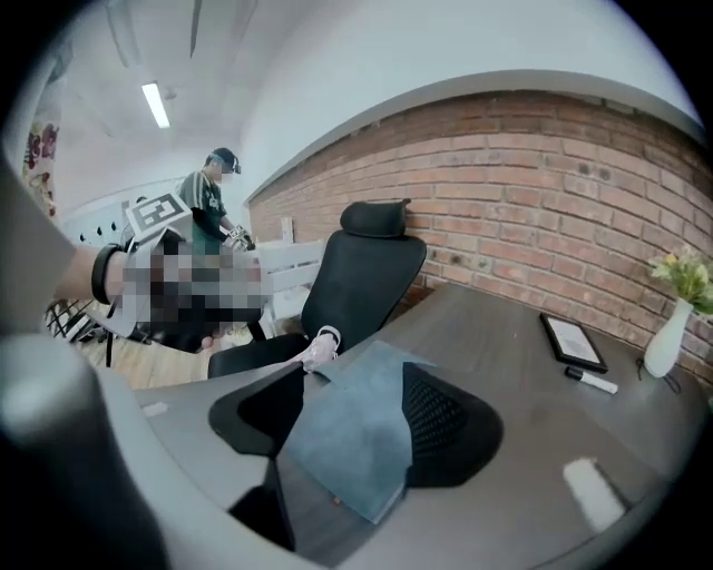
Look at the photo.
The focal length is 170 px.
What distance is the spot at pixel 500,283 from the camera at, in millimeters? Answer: about 461 mm
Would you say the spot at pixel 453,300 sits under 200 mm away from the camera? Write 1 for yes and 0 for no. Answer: 0
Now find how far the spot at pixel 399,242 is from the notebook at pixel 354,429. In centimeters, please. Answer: about 53.9 cm
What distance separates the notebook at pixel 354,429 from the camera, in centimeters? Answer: about 15.6 cm
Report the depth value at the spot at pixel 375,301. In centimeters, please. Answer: about 56.1 cm
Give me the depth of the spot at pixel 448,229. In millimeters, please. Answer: about 558 mm
